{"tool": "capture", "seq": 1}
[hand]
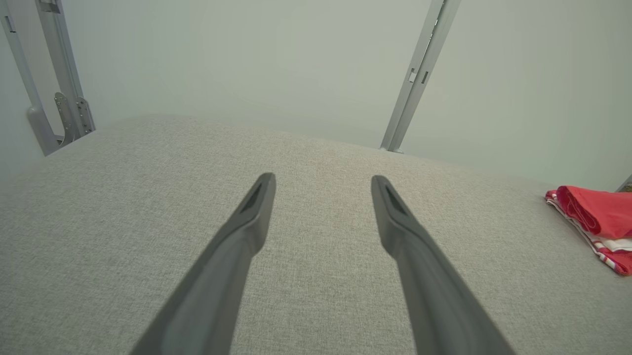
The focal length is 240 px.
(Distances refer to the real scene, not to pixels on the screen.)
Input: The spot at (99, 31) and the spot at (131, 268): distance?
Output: 0.646 meters
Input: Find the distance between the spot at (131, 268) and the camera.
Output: 0.180 meters
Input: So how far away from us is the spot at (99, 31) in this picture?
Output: 0.528 meters
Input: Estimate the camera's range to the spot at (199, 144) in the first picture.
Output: 0.338 meters
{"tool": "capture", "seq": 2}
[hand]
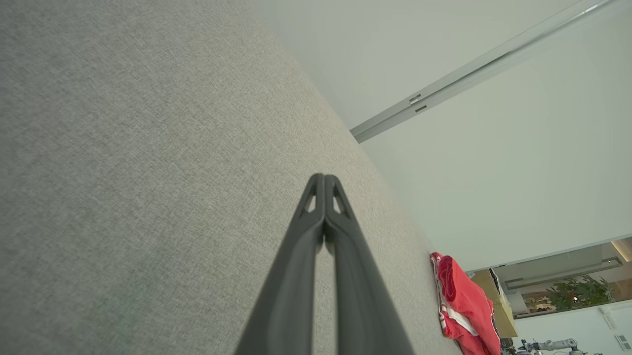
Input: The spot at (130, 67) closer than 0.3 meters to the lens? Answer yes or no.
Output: yes
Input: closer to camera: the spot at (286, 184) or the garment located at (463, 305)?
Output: the spot at (286, 184)
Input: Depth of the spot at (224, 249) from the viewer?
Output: 0.156 meters
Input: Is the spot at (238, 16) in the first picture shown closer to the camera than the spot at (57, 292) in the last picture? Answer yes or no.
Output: no
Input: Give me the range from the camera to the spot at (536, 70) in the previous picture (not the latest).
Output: 0.620 meters
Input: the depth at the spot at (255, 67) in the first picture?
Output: 0.610 meters
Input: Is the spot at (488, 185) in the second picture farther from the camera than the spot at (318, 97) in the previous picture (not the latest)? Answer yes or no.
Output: yes
